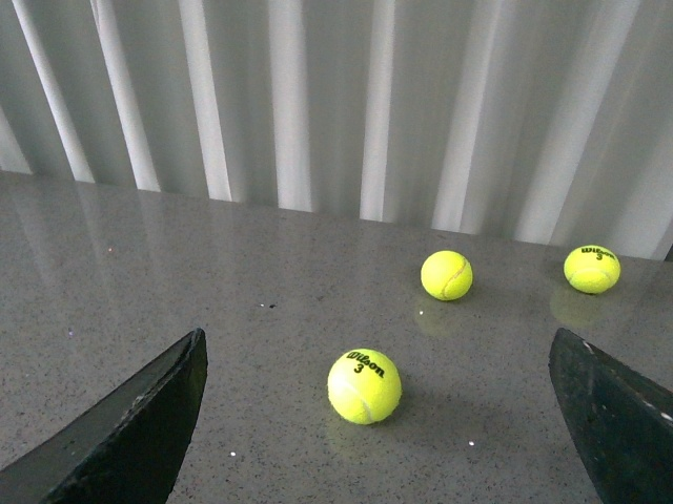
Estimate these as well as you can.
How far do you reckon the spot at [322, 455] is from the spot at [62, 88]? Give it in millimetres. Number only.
794
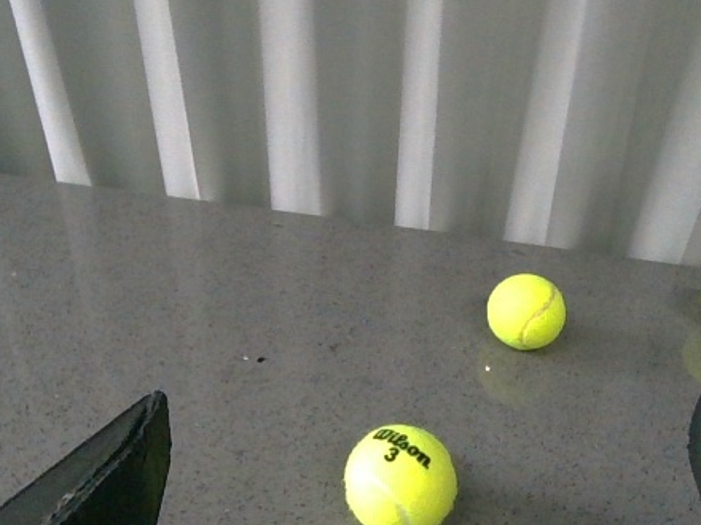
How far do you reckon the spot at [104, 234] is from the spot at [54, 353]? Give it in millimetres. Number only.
220
